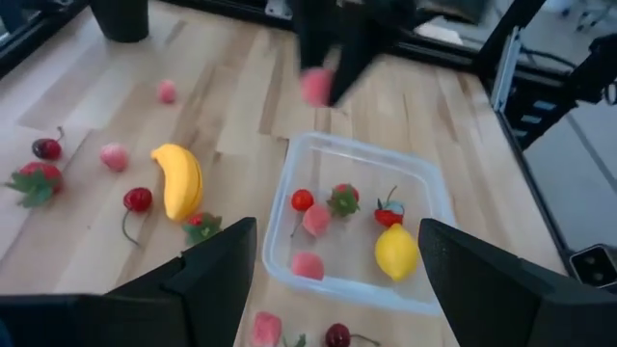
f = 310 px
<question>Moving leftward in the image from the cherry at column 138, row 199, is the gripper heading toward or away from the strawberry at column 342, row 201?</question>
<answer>away from</answer>
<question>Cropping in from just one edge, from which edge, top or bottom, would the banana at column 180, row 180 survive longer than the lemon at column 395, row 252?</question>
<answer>bottom</answer>
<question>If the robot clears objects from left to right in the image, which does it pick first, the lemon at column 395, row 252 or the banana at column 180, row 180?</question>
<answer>the banana</answer>
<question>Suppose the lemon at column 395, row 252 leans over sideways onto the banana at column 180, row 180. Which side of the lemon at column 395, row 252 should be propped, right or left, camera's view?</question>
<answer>left</answer>
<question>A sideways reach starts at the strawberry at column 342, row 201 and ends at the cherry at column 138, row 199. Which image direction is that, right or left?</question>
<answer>left</answer>
